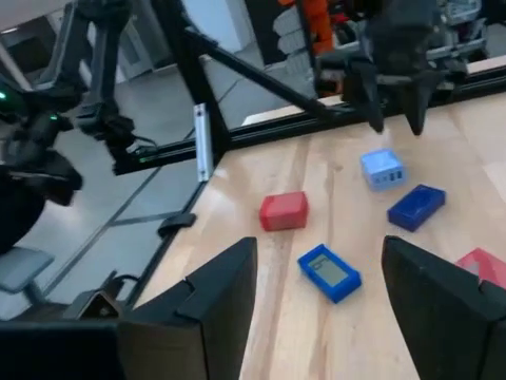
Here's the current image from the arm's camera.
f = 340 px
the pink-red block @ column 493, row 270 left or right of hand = Right
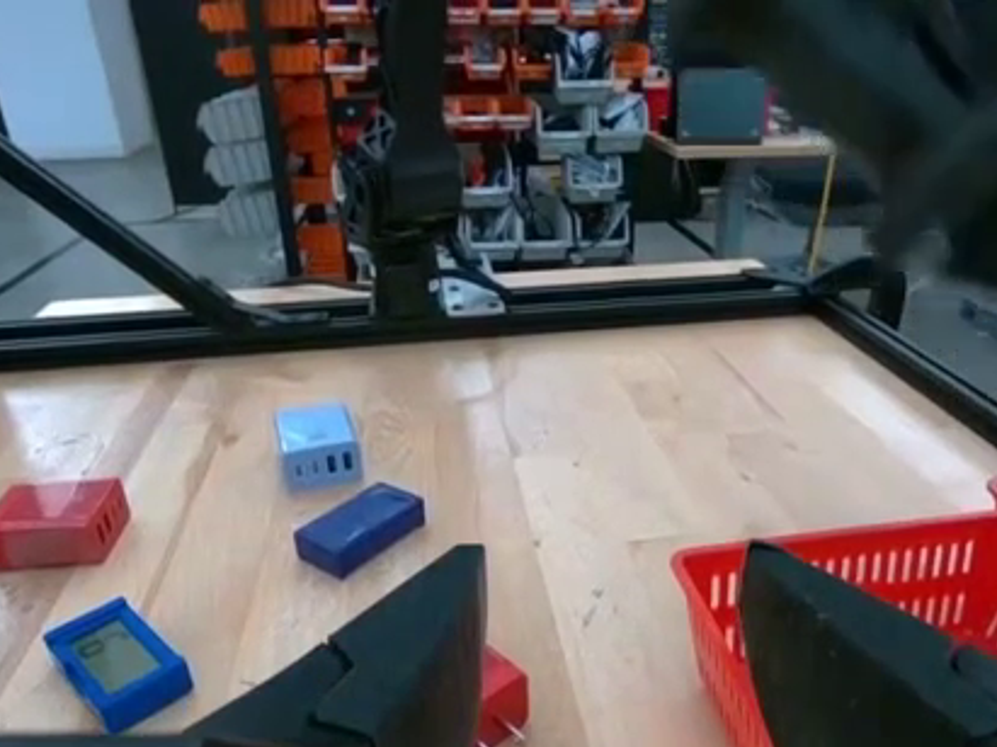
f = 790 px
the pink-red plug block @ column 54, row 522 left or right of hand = Left
